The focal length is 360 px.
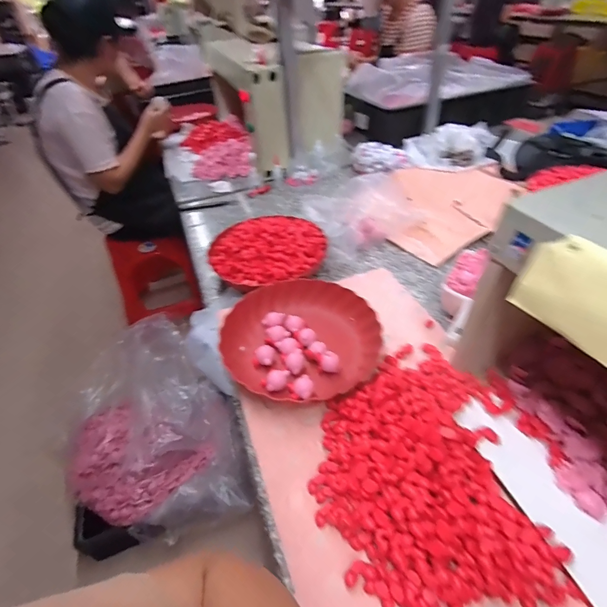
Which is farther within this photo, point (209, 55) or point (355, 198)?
point (209, 55)

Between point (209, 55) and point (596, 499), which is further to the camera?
point (209, 55)

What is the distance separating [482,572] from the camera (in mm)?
337

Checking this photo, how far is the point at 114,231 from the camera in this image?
1310 millimetres

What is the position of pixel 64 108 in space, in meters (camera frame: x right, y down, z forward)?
(-0.611, -0.499, 0.910)

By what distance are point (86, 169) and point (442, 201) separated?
3.412ft

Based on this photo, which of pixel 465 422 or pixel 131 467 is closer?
pixel 465 422

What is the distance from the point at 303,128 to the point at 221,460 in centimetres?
102.6

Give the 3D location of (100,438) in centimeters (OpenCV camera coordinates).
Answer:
(-62.5, 41.6, 109.5)

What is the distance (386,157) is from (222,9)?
92.0 cm

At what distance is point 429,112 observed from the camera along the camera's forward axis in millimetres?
1097

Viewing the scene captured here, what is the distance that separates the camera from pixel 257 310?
61.3 cm

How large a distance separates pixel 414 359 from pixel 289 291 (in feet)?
0.78

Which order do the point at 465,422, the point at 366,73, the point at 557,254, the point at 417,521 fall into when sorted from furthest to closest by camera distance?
1. the point at 366,73
2. the point at 465,422
3. the point at 417,521
4. the point at 557,254

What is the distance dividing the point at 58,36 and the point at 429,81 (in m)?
1.06

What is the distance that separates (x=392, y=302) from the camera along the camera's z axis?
2.139 ft

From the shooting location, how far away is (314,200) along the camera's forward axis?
0.85 meters

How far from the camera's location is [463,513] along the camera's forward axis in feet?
1.16

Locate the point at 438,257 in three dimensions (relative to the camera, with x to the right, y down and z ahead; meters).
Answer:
(0.281, -0.096, 0.740)

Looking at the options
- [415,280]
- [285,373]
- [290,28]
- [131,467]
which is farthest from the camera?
[131,467]

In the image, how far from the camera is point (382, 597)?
33.8cm

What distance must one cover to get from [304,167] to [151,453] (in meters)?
0.92

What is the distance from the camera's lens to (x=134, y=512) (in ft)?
3.07
